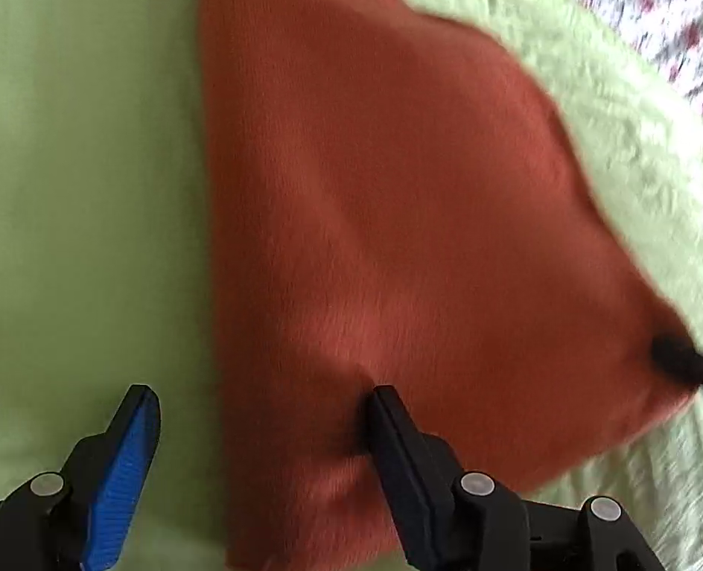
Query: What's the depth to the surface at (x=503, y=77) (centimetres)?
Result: 22.1 centimetres
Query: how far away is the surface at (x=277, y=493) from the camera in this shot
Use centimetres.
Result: 10.0 centimetres
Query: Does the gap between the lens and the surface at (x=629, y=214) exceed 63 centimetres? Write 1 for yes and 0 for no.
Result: 0
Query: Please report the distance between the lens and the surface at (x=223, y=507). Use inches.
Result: 4.3 inches
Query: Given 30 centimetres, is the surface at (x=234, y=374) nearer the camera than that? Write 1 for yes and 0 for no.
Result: 1
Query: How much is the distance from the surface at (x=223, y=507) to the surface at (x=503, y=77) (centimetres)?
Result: 23.5 centimetres
